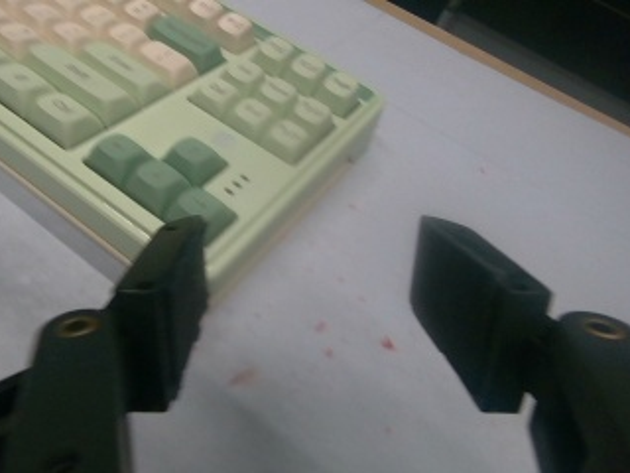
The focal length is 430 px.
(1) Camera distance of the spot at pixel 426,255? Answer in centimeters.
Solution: 10.2 centimeters.
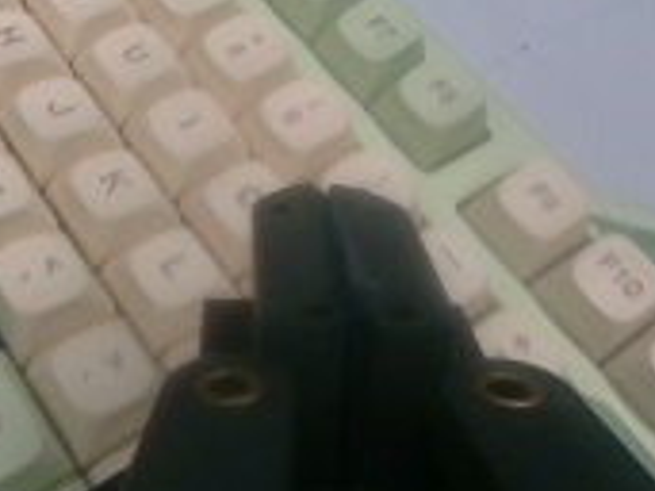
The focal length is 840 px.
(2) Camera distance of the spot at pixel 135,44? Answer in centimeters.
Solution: 15.6 centimeters.
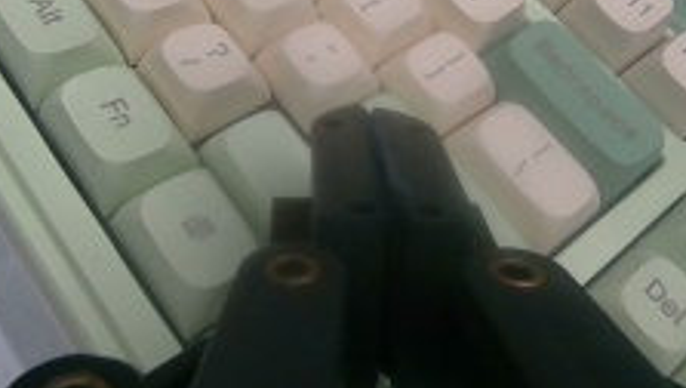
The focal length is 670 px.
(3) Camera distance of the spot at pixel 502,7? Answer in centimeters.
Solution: 13.2 centimeters.
